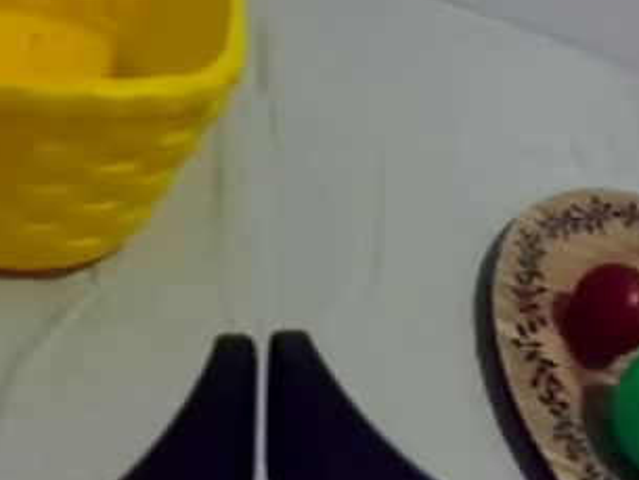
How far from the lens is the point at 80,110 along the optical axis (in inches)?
10.73

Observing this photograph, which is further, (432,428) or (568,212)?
(568,212)

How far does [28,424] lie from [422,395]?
0.181m

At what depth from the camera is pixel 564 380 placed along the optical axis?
0.407 metres

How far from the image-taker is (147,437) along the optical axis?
12.44 inches

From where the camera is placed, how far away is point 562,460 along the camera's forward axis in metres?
0.364

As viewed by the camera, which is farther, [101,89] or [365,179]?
[365,179]

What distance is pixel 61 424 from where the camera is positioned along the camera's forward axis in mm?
306

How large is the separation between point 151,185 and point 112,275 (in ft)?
0.197

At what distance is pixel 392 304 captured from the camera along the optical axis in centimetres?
41.8

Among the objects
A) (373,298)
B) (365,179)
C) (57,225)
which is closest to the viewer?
(57,225)

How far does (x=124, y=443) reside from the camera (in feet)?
1.016

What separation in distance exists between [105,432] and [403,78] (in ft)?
1.229

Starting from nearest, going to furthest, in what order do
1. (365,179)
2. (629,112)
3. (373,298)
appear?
(373,298) → (365,179) → (629,112)

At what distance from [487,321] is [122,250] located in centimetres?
19.6

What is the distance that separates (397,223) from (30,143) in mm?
242

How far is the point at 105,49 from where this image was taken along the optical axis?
18.55 inches

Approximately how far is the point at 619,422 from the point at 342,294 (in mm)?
157

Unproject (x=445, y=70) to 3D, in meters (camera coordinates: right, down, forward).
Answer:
(0.100, -0.132, 0.623)

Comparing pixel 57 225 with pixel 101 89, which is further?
pixel 57 225

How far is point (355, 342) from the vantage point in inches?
15.43

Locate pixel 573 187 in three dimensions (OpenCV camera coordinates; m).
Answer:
(0.182, -0.037, 0.562)

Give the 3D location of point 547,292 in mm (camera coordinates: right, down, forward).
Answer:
(130, 30, 449)
